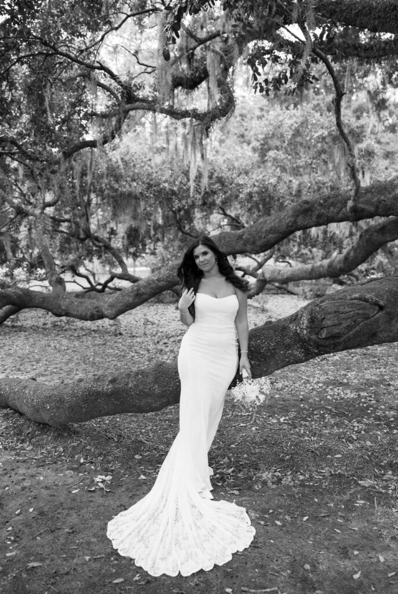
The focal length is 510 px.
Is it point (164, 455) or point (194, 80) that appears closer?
point (164, 455)

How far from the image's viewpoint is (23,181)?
11203 millimetres

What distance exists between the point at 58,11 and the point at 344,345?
5.30m

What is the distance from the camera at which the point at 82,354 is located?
834cm

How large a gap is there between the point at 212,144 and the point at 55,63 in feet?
24.6

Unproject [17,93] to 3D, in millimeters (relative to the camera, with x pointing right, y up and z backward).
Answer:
(-2736, 3072, -7699)

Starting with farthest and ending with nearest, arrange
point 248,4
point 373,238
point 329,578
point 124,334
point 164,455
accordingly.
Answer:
point 124,334
point 373,238
point 164,455
point 248,4
point 329,578

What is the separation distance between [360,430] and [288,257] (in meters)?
11.1

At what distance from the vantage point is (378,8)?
486 cm

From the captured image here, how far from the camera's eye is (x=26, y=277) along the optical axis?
13555mm

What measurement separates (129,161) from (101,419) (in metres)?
8.92

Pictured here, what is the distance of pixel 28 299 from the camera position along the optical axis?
9.51m

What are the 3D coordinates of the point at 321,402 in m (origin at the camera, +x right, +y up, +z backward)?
(1.44, -1.25, -6.02)

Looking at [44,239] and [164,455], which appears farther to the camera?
[44,239]

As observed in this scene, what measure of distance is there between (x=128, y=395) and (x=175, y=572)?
182cm

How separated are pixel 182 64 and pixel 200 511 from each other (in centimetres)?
680

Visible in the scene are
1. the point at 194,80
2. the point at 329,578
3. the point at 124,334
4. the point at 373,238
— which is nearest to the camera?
the point at 329,578

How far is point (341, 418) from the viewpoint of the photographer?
5.46 metres

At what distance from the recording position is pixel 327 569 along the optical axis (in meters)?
2.83

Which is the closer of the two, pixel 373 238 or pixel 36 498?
pixel 36 498

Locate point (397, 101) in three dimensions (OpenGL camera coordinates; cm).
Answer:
(548, 539, -1411)

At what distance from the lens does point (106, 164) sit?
1241 cm

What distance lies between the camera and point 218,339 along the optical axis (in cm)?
388
